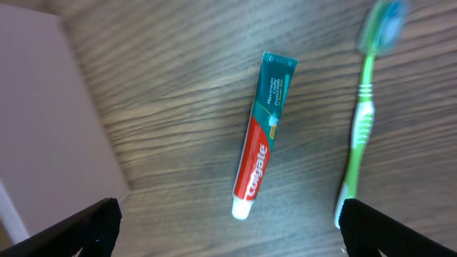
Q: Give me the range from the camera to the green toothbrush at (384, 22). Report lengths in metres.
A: 0.149 m
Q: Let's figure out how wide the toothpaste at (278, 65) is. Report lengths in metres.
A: 0.022 m
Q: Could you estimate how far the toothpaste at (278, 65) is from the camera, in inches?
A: 6.9 in
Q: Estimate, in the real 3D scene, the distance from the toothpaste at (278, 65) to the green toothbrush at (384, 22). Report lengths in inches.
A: 2.8 in
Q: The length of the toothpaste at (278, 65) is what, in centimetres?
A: 14.6 cm
